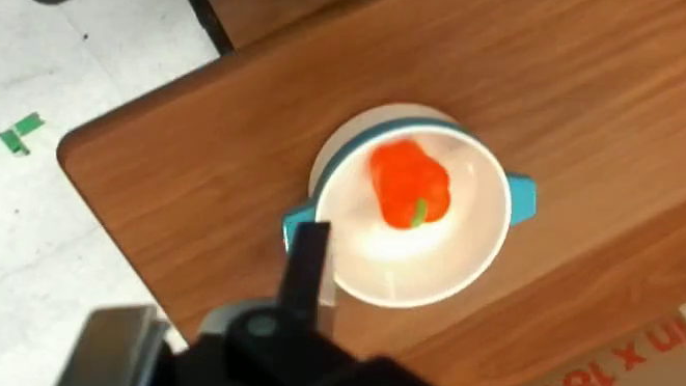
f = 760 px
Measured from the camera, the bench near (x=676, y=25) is 51.8 centimeters away.
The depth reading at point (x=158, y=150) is 49.4 centimeters.
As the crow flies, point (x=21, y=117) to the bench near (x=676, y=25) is 101.3 centimeters.
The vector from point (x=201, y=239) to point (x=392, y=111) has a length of 15.6 centimeters.
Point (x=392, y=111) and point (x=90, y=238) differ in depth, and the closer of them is point (x=392, y=111).
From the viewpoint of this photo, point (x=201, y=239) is 52.6 centimeters away.
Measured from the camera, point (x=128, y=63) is 120.9 centimeters away.
